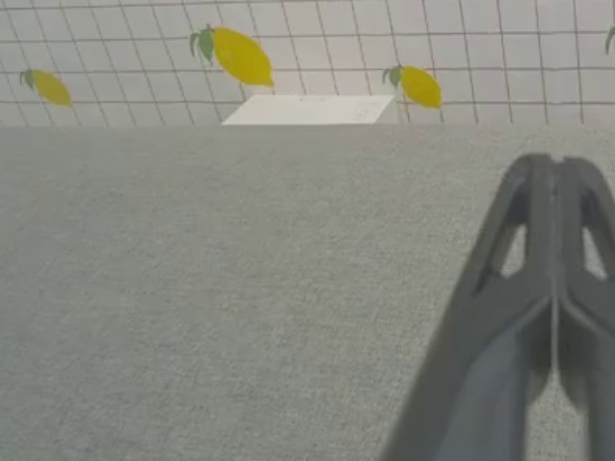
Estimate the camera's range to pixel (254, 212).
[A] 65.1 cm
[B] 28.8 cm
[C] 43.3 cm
C
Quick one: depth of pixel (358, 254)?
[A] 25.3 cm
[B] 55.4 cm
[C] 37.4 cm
C
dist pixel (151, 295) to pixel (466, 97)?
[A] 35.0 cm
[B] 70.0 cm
B
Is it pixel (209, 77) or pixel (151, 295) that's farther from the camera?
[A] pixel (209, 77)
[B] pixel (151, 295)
A
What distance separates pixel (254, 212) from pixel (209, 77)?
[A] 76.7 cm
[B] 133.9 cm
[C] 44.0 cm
A
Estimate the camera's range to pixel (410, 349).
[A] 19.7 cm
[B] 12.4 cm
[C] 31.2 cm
C
